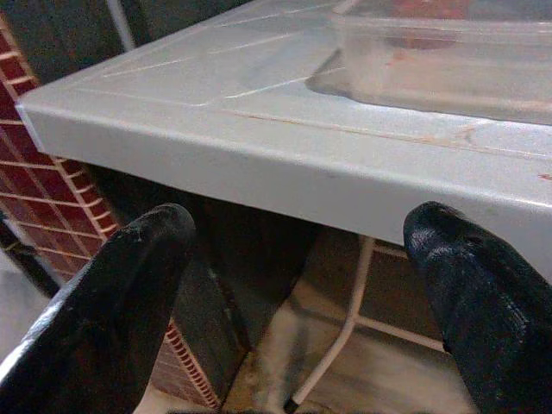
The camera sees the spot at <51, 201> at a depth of 38.9 cm.
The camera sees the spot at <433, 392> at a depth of 79.6 cm.
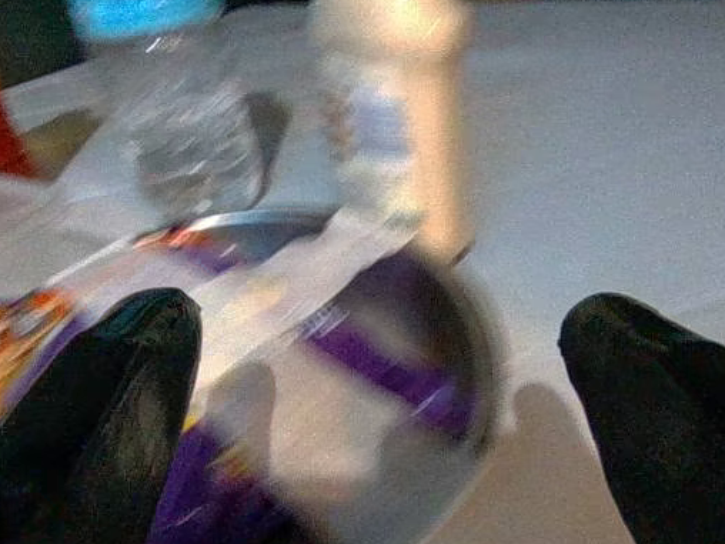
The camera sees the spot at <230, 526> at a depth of 12.6 cm.
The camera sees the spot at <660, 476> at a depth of 7.5 cm.
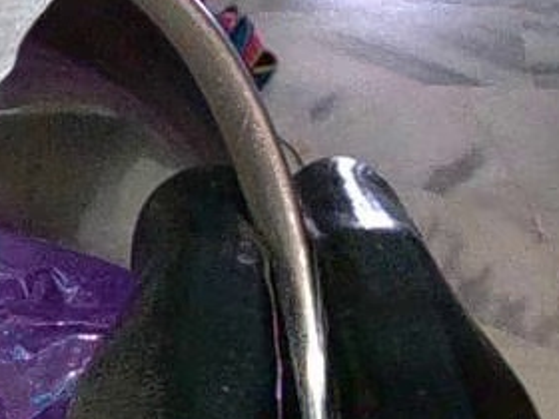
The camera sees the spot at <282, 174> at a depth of 8.2 cm.
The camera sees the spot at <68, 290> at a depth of 11.4 cm.
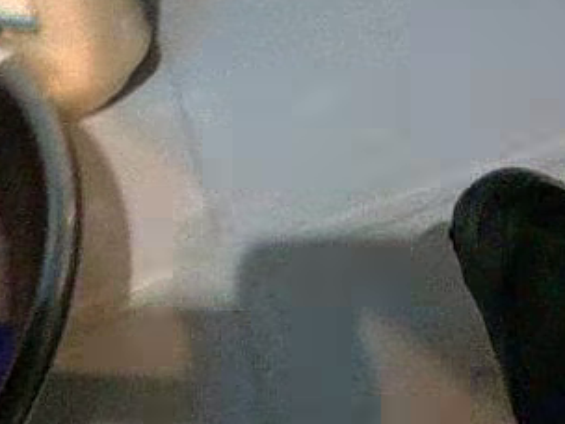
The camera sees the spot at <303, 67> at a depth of 19.4 cm.
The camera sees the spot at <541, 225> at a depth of 8.9 cm.
